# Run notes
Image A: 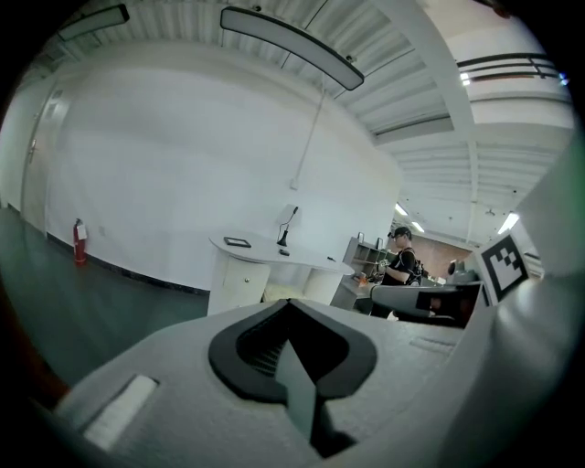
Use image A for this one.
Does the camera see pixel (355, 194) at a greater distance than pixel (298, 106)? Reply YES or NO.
YES

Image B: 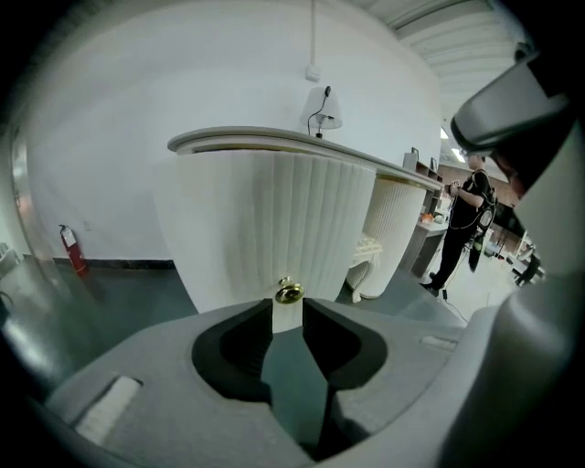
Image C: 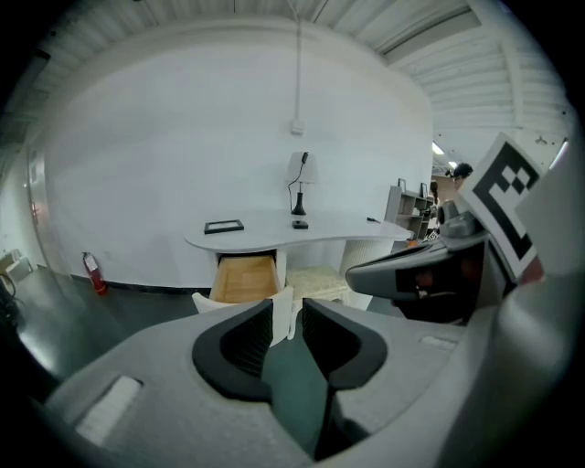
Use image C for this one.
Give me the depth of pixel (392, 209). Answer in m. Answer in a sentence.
The depth of pixel (392, 209) is 1.21 m.

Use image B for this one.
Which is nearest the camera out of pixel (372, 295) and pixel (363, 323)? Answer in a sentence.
Looking at pixel (372, 295) and pixel (363, 323), what sits nearer the lens is pixel (363, 323).

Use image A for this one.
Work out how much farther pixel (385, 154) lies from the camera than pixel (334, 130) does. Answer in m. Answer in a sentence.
Behind pixel (334, 130), at a greater camera distance, sits pixel (385, 154), by 0.43 m.

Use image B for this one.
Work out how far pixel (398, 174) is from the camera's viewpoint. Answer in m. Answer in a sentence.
Pixel (398, 174) sits 0.40 m from the camera.

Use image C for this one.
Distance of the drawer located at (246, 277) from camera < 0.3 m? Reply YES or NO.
NO

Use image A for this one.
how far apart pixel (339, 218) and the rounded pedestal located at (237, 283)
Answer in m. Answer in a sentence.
The direct distance between pixel (339, 218) and the rounded pedestal located at (237, 283) works out to 1.38 m.

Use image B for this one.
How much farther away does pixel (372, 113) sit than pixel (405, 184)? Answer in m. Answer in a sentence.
Subtracting the depth of pixel (405, 184) from that of pixel (372, 113) gives 0.27 m.

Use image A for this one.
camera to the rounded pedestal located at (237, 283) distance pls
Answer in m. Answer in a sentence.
The distance between the lens and the rounded pedestal located at (237, 283) is 0.79 m.

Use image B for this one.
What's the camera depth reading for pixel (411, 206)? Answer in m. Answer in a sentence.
The estimated depth of pixel (411, 206) from the camera is 0.53 m.

